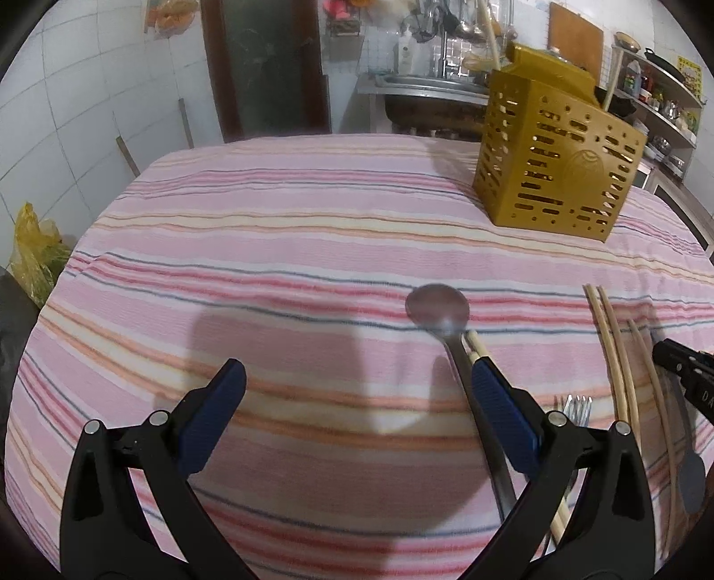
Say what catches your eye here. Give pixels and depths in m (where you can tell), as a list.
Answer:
- metal spoon [439, 308]: 0.156 m
- chopstick [475, 346]: 0.138 m
- yellow bag [33, 254]
- striped cloth [267, 250]: 0.189 m
- sink [424, 89]: 0.714 m
- yellow slotted utensil holder [558, 165]: 0.162 m

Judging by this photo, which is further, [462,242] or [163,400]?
[462,242]

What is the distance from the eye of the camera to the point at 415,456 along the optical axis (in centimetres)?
10.3

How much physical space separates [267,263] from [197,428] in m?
0.131

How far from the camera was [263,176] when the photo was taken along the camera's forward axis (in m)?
0.265

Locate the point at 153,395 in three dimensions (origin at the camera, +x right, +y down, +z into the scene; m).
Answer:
(-0.115, 0.063, 0.115)

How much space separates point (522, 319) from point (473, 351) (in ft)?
0.140

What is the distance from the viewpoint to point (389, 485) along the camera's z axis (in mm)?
95

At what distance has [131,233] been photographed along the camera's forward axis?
8.33 inches

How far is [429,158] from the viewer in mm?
289

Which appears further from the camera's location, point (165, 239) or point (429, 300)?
point (165, 239)

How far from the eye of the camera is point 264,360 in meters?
0.136

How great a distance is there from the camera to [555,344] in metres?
0.134

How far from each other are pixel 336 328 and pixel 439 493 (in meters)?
0.101

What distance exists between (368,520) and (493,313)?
0.431 ft

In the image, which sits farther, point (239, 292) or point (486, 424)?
point (239, 292)

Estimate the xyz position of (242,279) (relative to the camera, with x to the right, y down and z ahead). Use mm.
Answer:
(-76, -3, 172)

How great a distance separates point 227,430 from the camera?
10.9 centimetres
